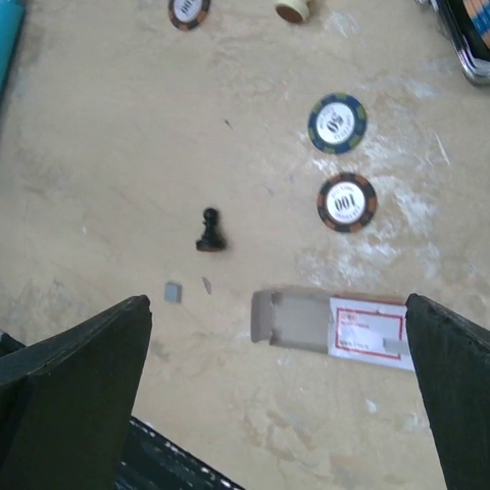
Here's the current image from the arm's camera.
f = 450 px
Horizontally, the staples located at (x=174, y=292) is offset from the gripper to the left.
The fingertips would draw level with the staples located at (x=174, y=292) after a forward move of 5 in.
